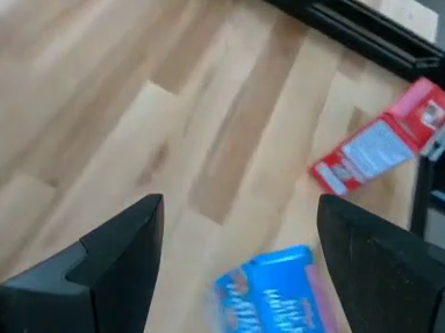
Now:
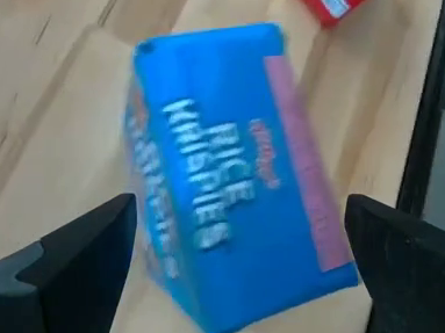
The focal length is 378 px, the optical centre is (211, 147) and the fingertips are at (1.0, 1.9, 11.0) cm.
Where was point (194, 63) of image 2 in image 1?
[275, 271]
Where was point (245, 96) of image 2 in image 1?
[299, 286]
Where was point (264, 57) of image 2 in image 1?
[305, 266]
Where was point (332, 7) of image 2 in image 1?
[336, 189]
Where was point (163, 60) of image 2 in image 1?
[262, 271]
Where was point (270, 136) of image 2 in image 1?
[310, 305]
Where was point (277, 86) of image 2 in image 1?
[312, 281]
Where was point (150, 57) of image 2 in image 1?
[255, 268]
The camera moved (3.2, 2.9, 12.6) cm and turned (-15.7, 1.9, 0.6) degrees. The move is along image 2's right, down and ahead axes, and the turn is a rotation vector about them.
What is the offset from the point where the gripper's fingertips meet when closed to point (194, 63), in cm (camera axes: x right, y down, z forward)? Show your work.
Same point in image 1: (275, 271)
Lens distortion: small
Without the rotation = (275, 271) rotated by (15.7, -1.9, -0.6) degrees = (260, 162)
Parallax in y = 162 - 63 = 99 px
Pixels from centre = 162 - 147 = 15 px
Depth = (focal length · move down - pixels from centre · move ahead) / parallax = (378 · 2.9 - 15 · 12.6) / 99 = (1096.2 - 189) / 99 = 907.2 / 99 = 9.2 cm
Right of the camera = (x - centre x) · depth / focal length = (194 - 211) · 9.2 / 378 = -0.4 cm
Down from the camera = (y - centre y) · depth / focal length = (63 - 147) · 9.2 / 378 = -2.0 cm
Offset = (right, down, depth) - fingertips = (-0.4, -2.0, 9.2) - (1.0, 1.9, 11.0) = (-1.4, -3.9, -1.8) cm
Between the fingers? no
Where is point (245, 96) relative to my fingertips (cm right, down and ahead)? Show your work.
Same point in image 1: (299, 286)
Lens distortion: small
Without the rotation = (299, 286) rotated by (15.7, -1.9, -0.6) degrees = (282, 175)
Parallax in y = 175 - 96 = 79 px
Pixels from centre = 175 - 147 = 28 px
Depth = (focal length · move down - pixels from centre · move ahead) / parallax = (378 · 2.9 - 28 · 12.6) / 79 = (1096.2 - 352.8) / 79 = 743.4 / 79 = 9.4 cm
Right of the camera = (x - centre x) · depth / focal length = (245 - 211) · 9.4 / 378 = 0.8 cm
Down from the camera = (y - centre y) · depth / focal length = (96 - 147) · 9.4 / 378 = -1.3 cm
Offset = (right, down, depth) - fingertips = (0.8, -1.3, 9.4) - (1.0, 1.9, 11.0) = (-0.2, -3.2, -1.6) cm
Between the fingers? no
